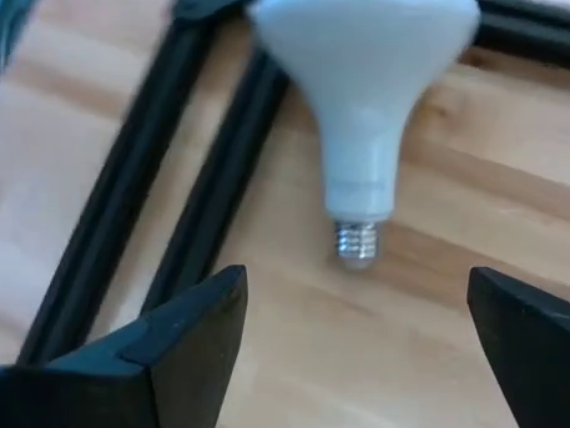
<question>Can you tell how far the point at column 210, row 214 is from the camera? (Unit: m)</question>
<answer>Around 0.230 m.</answer>
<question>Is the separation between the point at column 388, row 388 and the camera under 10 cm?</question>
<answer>no</answer>
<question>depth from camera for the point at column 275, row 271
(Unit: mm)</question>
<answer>I'd say 223 mm.</answer>
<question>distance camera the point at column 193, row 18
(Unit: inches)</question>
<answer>About 9.5 in from the camera.</answer>
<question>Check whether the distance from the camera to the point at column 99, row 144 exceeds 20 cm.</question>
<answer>yes</answer>
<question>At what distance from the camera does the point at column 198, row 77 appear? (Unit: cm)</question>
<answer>Depth: 25.2 cm.</answer>
